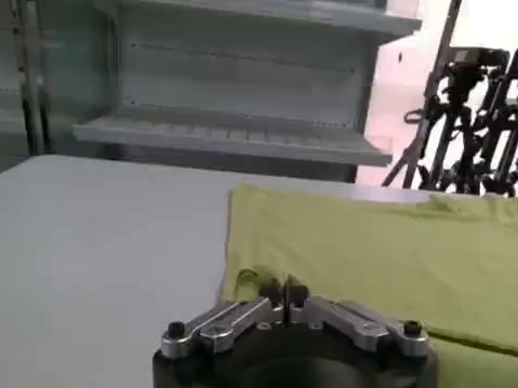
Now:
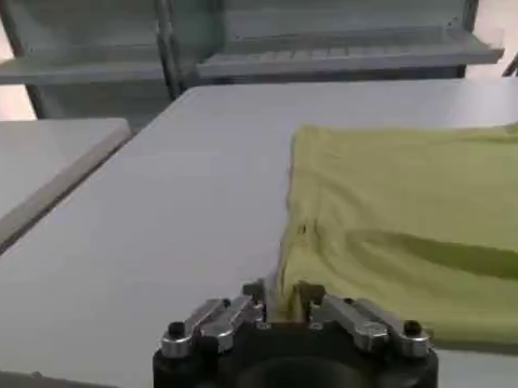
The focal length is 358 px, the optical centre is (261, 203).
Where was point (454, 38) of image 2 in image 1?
[349, 138]
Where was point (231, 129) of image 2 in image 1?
[71, 226]
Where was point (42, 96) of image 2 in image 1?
out of view
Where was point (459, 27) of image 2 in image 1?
[352, 129]
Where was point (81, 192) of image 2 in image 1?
out of view
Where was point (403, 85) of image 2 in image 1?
[308, 185]
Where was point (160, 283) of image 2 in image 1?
out of view
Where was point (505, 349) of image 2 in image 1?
out of view
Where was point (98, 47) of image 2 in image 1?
out of view
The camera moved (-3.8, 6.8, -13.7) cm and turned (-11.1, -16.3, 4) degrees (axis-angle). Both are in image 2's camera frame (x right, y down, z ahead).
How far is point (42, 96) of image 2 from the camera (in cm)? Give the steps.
Same point in image 1: out of view, so can't triangulate
Depth ≈ 169.4 cm
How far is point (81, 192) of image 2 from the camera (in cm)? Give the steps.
Same point in image 1: out of view, so can't triangulate
Depth ≈ 39.8 cm
